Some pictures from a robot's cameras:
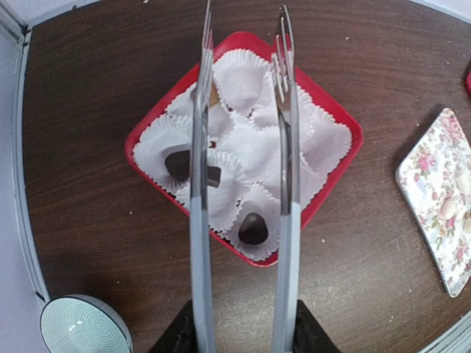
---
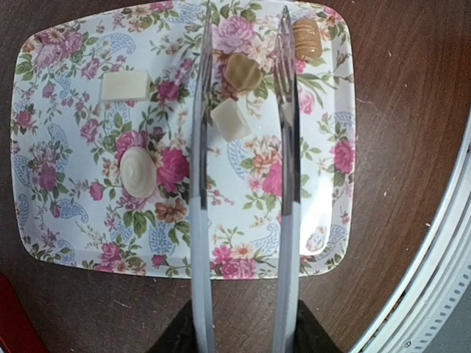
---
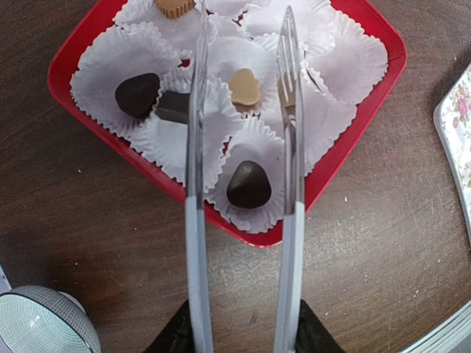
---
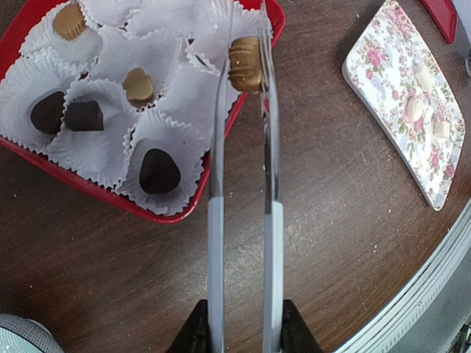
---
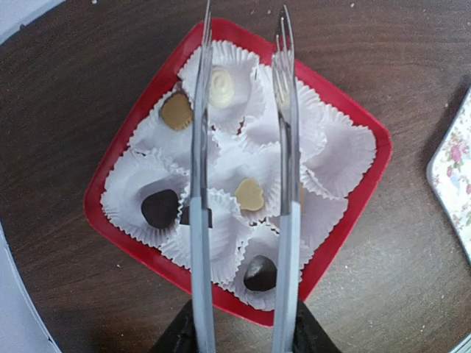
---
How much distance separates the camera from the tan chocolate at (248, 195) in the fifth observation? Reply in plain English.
Roughly 20.5 centimeters.
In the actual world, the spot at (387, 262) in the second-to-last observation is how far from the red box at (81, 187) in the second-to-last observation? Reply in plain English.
They're about 36.7 centimeters apart.
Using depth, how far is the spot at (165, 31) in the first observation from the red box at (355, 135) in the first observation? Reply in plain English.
Straight line: 27.6 centimeters.
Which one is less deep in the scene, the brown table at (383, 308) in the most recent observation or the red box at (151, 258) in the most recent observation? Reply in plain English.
That's the red box.
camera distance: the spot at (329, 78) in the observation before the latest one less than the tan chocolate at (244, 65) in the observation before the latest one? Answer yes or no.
no
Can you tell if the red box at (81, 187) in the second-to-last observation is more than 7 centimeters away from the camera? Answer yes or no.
yes
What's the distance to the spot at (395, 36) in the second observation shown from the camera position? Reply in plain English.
17.1 centimeters.
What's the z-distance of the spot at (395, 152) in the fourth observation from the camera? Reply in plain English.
I'd say 28.7 centimeters.
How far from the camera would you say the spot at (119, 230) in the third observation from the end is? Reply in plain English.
18.6 centimeters.
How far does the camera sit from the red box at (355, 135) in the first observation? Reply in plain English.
The camera is 25.4 centimeters from the red box at (355, 135) in the first observation.
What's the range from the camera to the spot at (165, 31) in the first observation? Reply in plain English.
Its depth is about 28.0 centimeters.
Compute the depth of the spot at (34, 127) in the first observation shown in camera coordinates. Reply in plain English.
The spot at (34, 127) in the first observation shown sits about 24.6 centimeters away.
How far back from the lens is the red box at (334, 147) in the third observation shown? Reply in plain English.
It's roughly 16.1 centimeters from the lens.
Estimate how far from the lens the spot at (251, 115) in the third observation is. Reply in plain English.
Estimated at 16.7 centimeters.
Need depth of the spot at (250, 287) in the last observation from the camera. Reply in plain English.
Looks like 20.6 centimeters.
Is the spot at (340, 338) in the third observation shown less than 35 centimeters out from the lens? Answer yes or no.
yes
